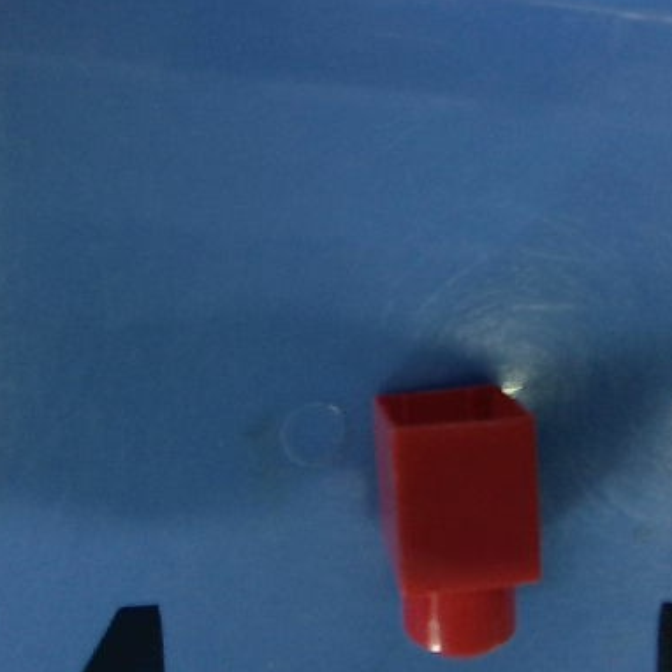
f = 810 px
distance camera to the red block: 6.9 inches
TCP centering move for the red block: right: 0.4 inches and up: 1.0 inches
